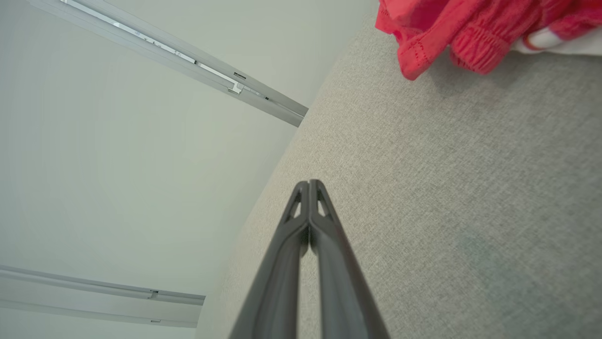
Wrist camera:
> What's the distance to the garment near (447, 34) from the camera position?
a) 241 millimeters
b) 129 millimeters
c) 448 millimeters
b
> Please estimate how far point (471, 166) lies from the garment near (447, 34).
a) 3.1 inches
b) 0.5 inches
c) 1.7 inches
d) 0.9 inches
a
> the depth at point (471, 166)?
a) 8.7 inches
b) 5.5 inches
b
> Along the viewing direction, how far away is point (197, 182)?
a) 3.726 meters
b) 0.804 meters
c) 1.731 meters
b
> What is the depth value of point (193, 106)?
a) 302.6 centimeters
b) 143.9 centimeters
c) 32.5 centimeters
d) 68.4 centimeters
d
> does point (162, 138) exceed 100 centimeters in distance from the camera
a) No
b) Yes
a
